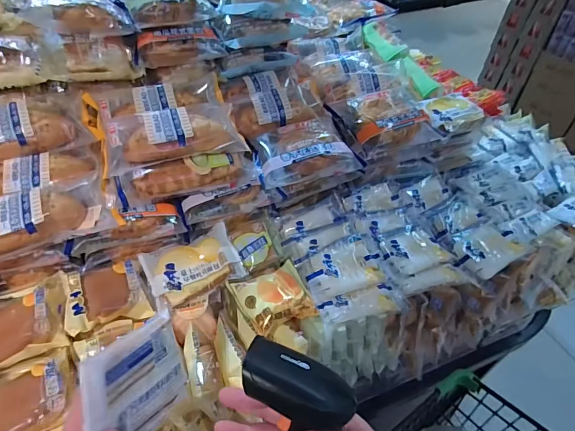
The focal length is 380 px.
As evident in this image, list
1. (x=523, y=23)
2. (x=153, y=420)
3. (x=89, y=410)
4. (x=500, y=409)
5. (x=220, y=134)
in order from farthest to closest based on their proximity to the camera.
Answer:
1. (x=523, y=23)
2. (x=500, y=409)
3. (x=220, y=134)
4. (x=153, y=420)
5. (x=89, y=410)

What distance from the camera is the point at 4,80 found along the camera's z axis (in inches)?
22.73

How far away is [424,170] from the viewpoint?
709 millimetres

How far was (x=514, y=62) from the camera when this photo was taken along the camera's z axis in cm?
238.0

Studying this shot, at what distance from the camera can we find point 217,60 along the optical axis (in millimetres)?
713

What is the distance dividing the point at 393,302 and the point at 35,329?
481 mm

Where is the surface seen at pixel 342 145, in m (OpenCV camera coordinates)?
(0.089, -0.114, 0.628)

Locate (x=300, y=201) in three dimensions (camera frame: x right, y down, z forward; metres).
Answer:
(0.022, -0.024, 0.663)

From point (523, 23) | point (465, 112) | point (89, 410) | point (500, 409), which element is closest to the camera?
point (89, 410)

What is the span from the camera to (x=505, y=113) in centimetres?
97.3

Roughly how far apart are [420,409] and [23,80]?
3.094 ft

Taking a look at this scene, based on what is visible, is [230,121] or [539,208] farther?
[539,208]

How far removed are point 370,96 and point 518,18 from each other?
2.171m

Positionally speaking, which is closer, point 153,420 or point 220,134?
point 153,420

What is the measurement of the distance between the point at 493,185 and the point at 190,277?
58.3cm

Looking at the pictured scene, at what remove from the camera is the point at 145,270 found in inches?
21.82

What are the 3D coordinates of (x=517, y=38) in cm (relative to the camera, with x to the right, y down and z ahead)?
(134.6, -103.9, 230.5)

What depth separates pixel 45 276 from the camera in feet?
1.805

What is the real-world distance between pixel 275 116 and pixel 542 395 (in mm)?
1847

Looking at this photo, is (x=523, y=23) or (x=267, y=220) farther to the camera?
(x=523, y=23)

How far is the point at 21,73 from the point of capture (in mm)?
588

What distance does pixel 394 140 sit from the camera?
0.640m

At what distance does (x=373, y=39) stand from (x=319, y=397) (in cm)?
75.7
